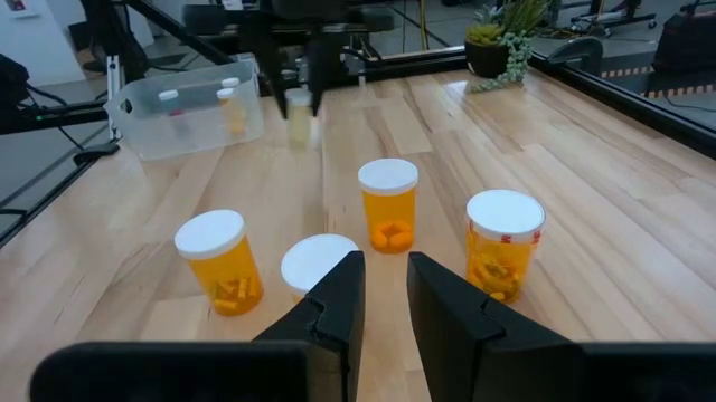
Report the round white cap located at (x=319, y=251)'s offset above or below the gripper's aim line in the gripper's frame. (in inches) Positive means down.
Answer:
1.7
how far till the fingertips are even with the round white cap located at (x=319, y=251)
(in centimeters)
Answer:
8.7
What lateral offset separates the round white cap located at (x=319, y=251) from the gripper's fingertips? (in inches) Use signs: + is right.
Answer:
-1.2
